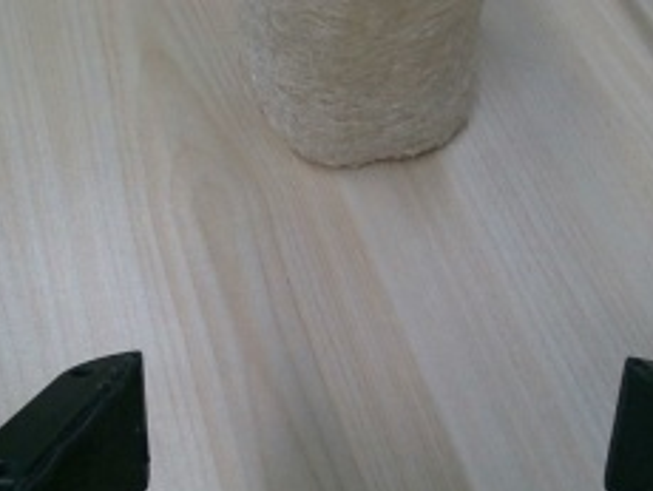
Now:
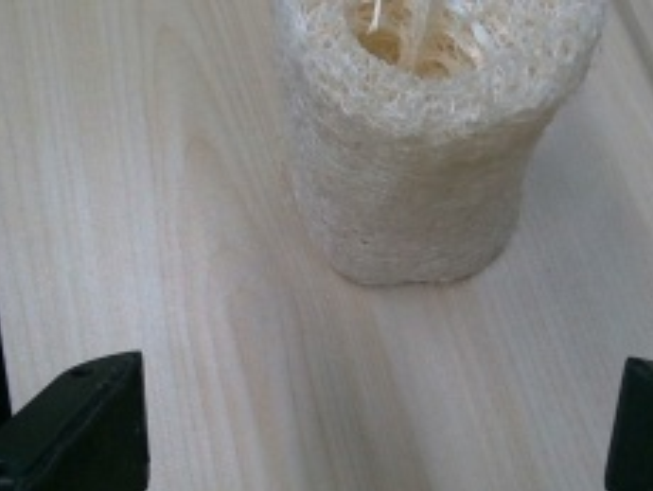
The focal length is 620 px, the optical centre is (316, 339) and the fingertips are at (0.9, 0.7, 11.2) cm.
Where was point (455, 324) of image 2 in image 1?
[430, 209]
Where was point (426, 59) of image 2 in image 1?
out of view
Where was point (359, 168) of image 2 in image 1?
out of view
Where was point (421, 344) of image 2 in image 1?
[399, 235]
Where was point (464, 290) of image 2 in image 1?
[432, 167]
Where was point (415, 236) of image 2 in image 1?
[375, 88]
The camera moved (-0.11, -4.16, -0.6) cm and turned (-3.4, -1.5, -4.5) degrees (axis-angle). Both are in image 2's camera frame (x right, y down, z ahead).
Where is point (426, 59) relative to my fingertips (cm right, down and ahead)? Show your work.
In image 1: out of view, so can't triangulate
Depth by eye ≈ 11.1 cm
Right of the camera = (x - centre x) × depth / focal length = (426 - 316) × 11.1 / 620 = 2.0 cm
Down from the camera = (y - centre y) × depth / focal length = (59 - 339) × 11.1 / 620 = -5.0 cm
From the fingertips = (right, down, depth) - fingertips = (2.0, -5.0, 11.1) - (0.9, 0.7, 11.2) = (1.1, -5.7, -0.1) cm
Would the fingertips close on that exact spot? no
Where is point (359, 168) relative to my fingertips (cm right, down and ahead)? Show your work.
In image 1: out of view, so can't triangulate
Depth by eye ≈ 12.0 cm
Right of the camera = (x - centre x) × depth / focal length = (359 - 316) × 12.0 / 620 = 0.8 cm
Down from the camera = (y - centre y) × depth / focal length = (168 - 339) × 12.0 / 620 = -3.3 cm
From the fingertips = (right, down, depth) - fingertips = (0.8, -3.3, 12.0) - (0.9, 0.7, 11.2) = (-0.1, -4.0, 0.8) cm
Would the fingertips close on that exact spot? no
